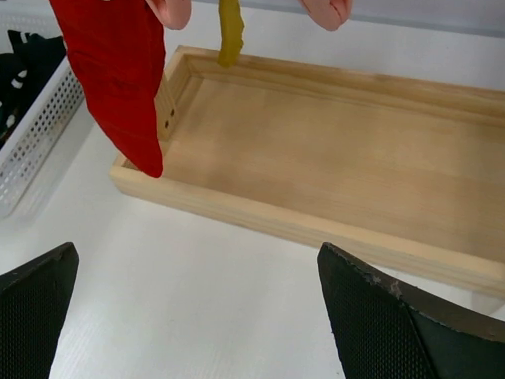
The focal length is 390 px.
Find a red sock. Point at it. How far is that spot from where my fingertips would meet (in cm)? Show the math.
Where the fingertips would meet: at (196, 249), depth ≈ 14.9 cm
Red sock: at (113, 38), depth ≈ 27.3 cm
Ahead = object depth − fingertip depth = 27.3 − 14.9 = 12.4 cm
Right of the fingertips ≈ -6.1 cm
Down from the fingertips ≈ -13.1 cm
Straight-line distance = √(ahead² + right² + down²) = √(12.4² + (-6.1)² + (-13.1)²) = 19.0 cm
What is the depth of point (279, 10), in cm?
66.9
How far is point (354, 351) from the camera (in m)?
0.115
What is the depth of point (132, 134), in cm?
35.6
